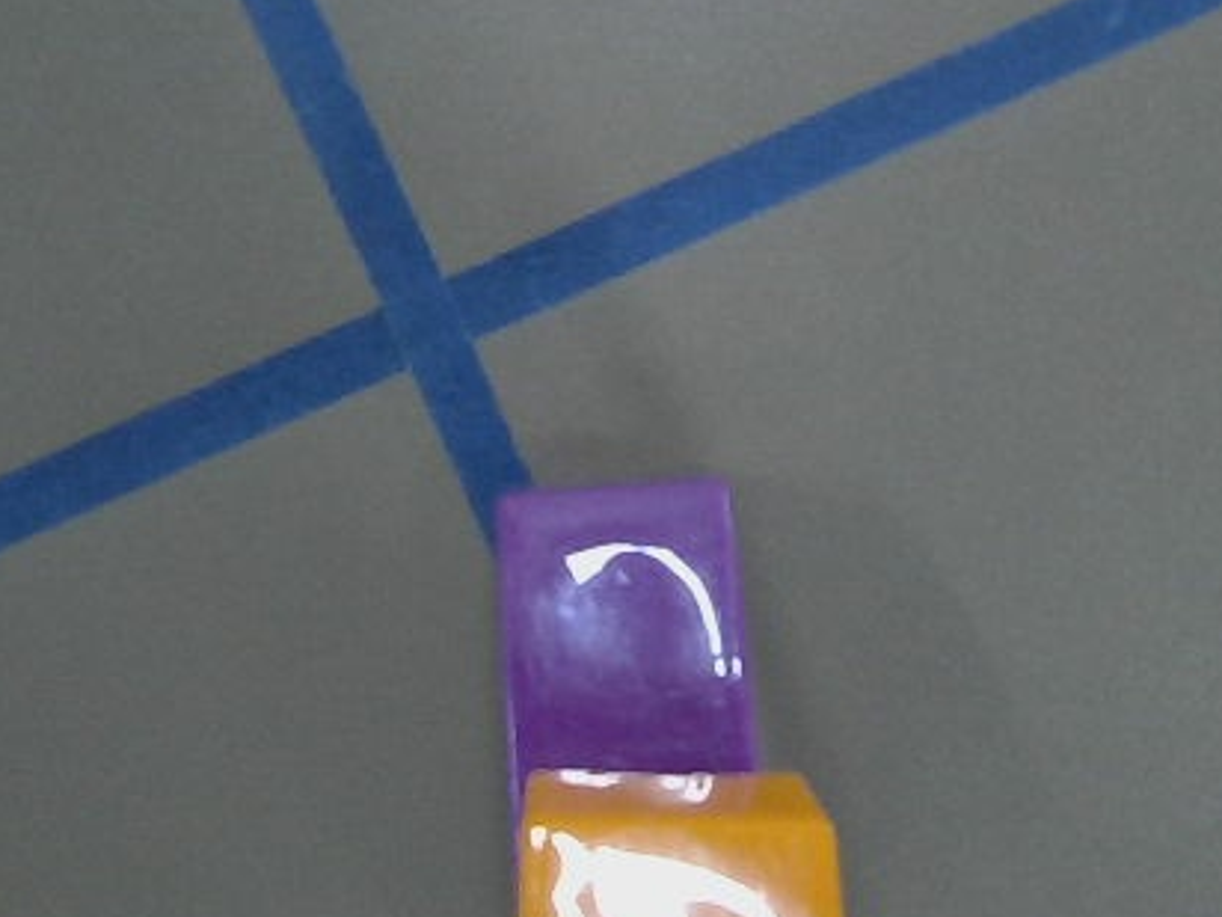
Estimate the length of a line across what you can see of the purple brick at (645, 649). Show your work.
Actual span: about 3.1 cm
Edges: (506, 659), (746, 643)
Span in the image = sqrt((746 - 506)^2 + (659 - 643)^2) = 241 px
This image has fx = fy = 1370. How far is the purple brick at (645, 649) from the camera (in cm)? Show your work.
Depth = focal length * actual span / span in the image = 1370 * 3.1 / 241 = 17.6 cm
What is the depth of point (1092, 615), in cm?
20.0
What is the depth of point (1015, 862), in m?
0.200
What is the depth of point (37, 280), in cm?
20.4
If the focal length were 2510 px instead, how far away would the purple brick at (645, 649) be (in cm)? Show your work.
Depth = focal length * actual span / span in the image = 2510 * 3.1 / 241 = 32.3 cm
